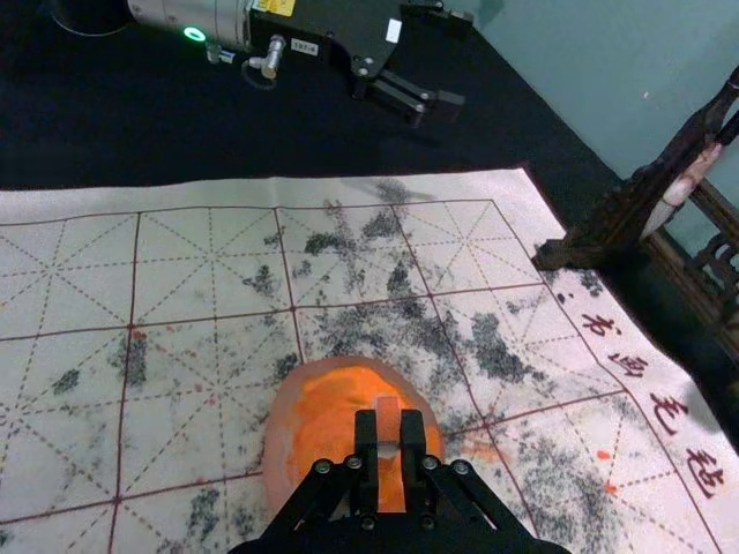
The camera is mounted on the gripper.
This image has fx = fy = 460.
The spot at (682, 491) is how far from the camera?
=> 0.252 m
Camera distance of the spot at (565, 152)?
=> 0.490 m
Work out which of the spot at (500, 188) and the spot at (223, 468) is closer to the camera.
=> The spot at (223, 468)
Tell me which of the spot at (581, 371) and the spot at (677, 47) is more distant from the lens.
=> The spot at (677, 47)
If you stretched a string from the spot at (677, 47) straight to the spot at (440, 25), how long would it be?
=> 0.245 m
